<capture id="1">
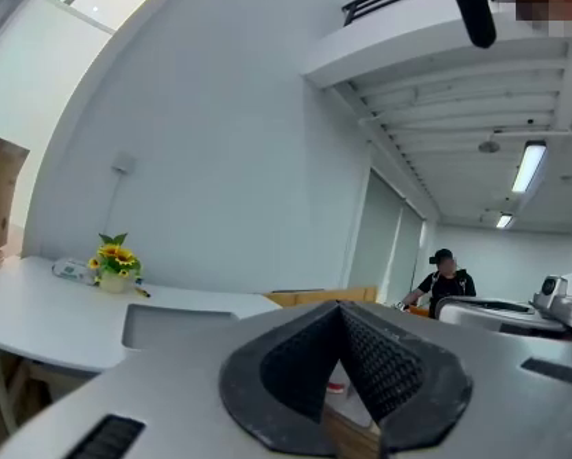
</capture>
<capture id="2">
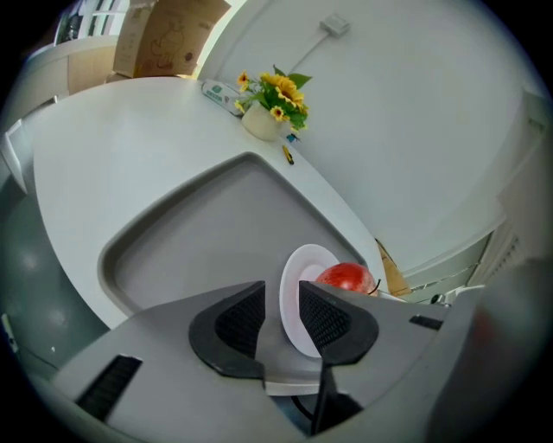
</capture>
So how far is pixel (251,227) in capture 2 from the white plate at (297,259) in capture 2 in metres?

0.07 metres.

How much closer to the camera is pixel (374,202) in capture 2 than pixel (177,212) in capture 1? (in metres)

0.43 metres.

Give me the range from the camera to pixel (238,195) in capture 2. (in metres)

0.17 metres.

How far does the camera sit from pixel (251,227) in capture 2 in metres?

0.16 metres.

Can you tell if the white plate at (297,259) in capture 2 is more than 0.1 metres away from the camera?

Yes.

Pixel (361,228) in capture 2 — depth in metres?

0.53 metres.

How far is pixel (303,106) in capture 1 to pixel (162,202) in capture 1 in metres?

1.21 metres.

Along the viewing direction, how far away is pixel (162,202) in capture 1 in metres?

1.02 metres.

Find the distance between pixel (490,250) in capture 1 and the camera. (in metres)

3.30 metres.

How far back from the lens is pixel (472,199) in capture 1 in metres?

2.98 metres.

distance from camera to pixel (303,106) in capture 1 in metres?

1.46 metres.

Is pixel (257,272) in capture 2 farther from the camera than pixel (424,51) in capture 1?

No.

